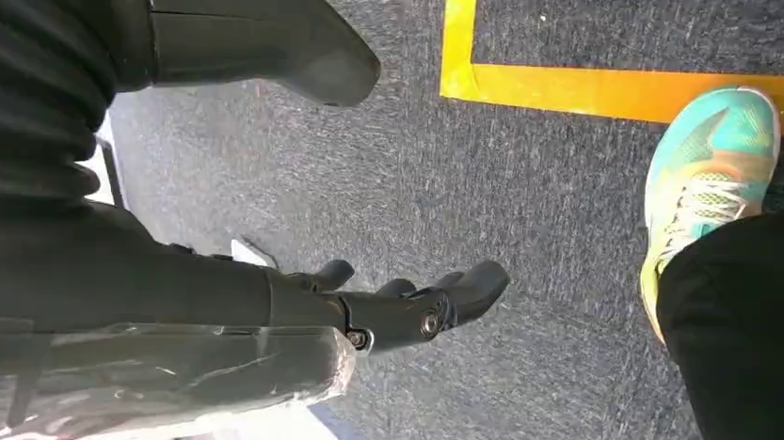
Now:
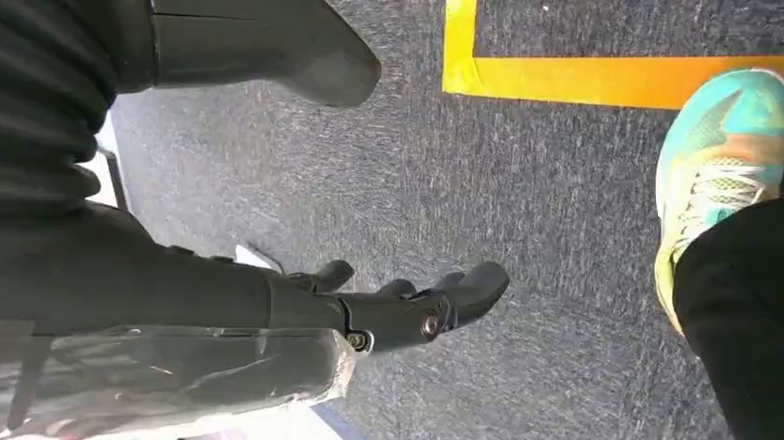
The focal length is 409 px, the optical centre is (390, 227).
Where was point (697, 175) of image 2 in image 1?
[684, 189]
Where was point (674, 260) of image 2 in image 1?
[659, 271]
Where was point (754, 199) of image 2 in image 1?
[736, 215]
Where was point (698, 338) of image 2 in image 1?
[679, 349]
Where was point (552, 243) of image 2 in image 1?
[544, 249]
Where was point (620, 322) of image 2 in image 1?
[607, 327]
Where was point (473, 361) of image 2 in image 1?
[464, 362]
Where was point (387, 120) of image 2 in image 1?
[385, 122]
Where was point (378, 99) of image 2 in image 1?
[376, 100]
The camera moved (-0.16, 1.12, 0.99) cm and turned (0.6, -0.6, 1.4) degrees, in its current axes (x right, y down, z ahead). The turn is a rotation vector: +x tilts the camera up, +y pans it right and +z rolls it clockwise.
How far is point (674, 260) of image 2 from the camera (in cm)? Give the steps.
In image 1: (659, 271)
Lens distortion: small
Corrected for the turn = (659, 271) rotated by (-0.6, 0.6, -1.4) degrees = (667, 269)
Shift in y = 269 - 260 = 9 px, too small to triangulate
Estimated depth: about 44.1 cm
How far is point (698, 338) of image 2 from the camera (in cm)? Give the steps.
In image 1: (679, 349)
Lens distortion: small
Corrected for the turn = (679, 349) rotated by (-0.6, 0.6, -1.4) degrees = (689, 347)
Shift in x = 689 - 698 = -9 px, too small to triangulate
Estimated depth: about 34.4 cm
